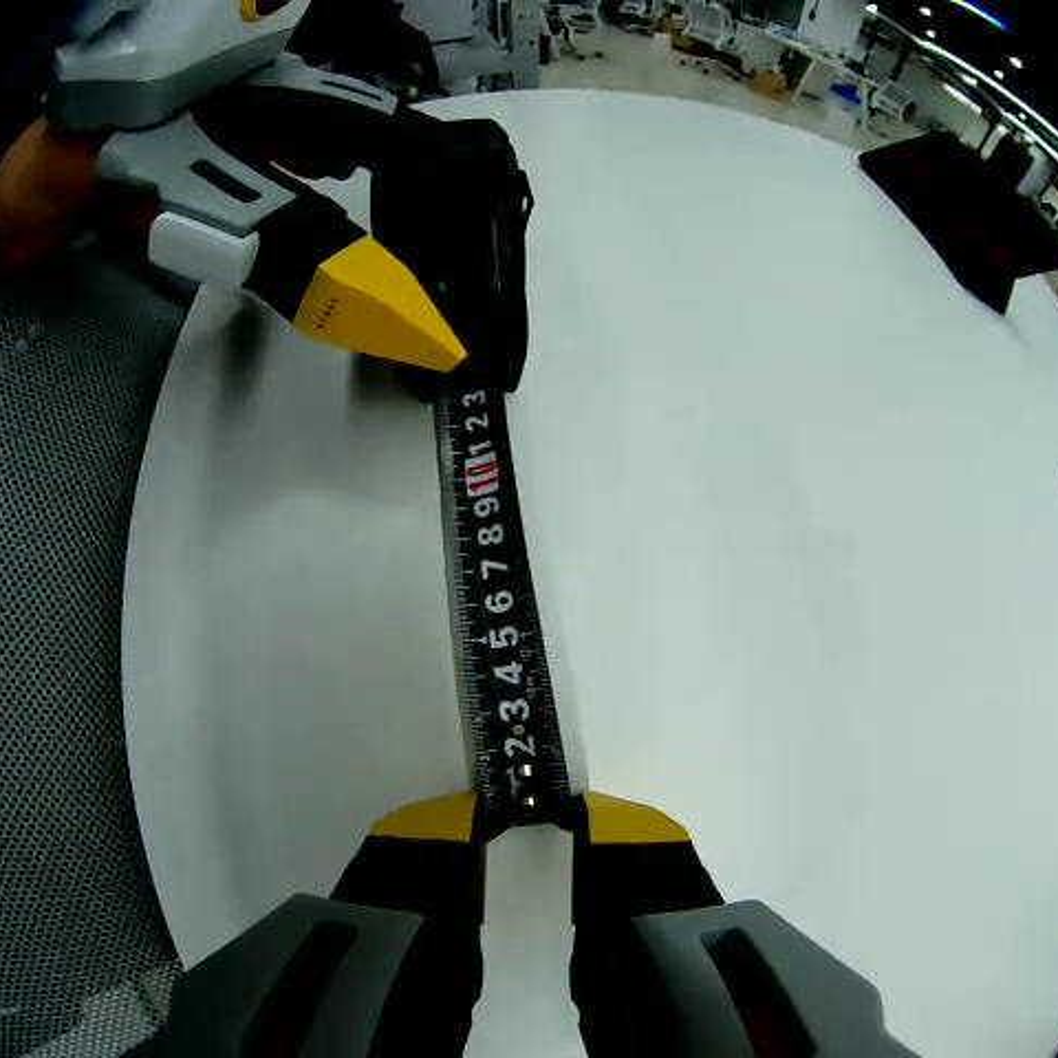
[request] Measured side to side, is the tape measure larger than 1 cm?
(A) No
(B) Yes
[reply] B
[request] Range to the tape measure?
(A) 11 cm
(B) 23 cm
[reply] A
